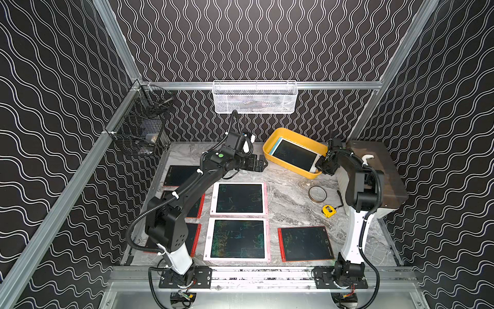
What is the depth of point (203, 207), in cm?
95.2
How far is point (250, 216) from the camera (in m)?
0.923
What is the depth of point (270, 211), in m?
0.942
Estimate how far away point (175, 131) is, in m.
1.208
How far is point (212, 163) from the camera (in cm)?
57.7
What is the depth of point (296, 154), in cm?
118.1
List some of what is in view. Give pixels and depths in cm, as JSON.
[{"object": "black wire mesh basket", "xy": [140, 127], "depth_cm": 91.8}, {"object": "yellow tape measure", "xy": [328, 211], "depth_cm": 91.8}, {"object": "white wire mesh basket", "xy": [231, 97], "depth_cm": 129.8}]
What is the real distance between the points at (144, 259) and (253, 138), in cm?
67.9
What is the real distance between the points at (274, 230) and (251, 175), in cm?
32.8
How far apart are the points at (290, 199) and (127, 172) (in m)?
0.781
